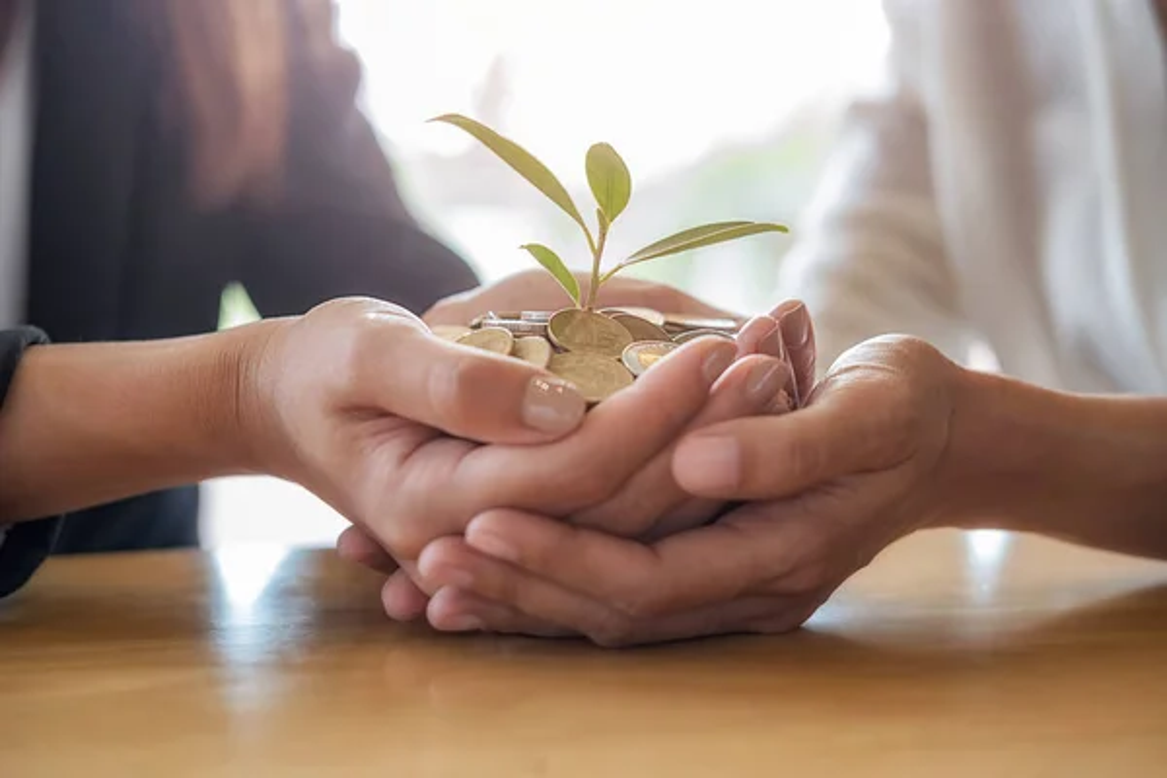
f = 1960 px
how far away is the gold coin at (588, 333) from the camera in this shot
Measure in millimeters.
The depth is 569 mm.
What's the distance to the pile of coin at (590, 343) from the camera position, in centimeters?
I'd estimate 56.6 cm.
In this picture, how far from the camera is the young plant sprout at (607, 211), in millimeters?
I'd say 592 mm.
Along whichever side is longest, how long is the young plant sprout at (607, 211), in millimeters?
I'd put the young plant sprout at (607, 211) at 110 mm.
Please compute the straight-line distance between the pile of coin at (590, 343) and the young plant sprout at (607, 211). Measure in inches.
That's roughly 1.9 in.
